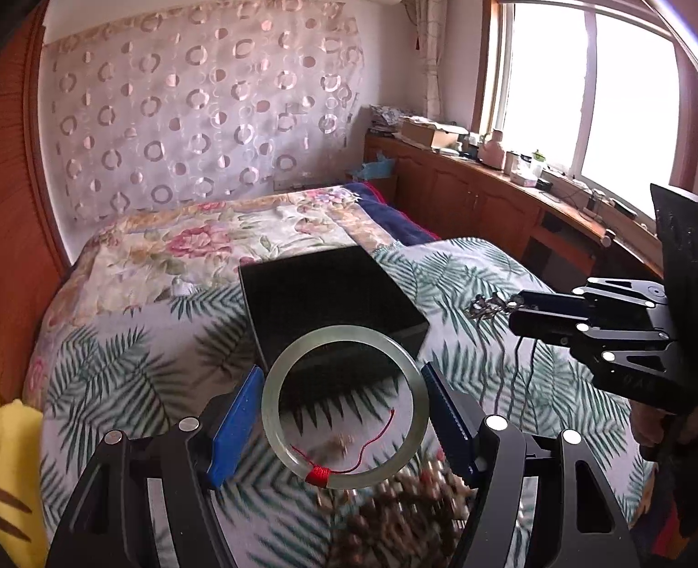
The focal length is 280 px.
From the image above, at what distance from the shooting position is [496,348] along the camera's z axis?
0.873ft

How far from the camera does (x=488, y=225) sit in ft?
4.419

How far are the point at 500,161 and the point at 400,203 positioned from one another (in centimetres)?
78.4

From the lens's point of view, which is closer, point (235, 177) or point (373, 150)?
point (235, 177)

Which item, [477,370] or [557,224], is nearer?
[477,370]

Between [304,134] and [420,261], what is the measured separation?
6.031 feet

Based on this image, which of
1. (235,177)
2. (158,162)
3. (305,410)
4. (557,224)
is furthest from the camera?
(235,177)

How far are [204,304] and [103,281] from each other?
0.733 meters

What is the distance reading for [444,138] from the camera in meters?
1.547

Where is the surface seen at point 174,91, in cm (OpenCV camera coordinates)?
(-109.3, -124.8, 121.7)

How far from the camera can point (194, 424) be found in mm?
67

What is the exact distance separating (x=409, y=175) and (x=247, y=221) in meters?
1.173

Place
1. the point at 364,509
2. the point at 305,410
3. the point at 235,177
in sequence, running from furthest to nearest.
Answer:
the point at 235,177
the point at 305,410
the point at 364,509

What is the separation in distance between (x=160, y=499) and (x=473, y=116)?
222.7cm

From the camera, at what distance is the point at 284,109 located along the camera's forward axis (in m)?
1.659

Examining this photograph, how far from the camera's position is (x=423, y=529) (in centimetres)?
12.3

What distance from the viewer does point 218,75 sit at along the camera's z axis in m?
1.301

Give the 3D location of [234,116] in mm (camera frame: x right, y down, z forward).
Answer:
(-757, -1136, 1537)

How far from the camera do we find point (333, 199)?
4.363 feet

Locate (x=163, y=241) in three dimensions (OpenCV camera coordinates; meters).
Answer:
(-0.736, -0.177, 0.935)

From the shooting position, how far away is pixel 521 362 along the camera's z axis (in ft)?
0.827

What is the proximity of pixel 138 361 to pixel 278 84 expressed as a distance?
1.973m

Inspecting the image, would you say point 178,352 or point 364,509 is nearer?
point 364,509
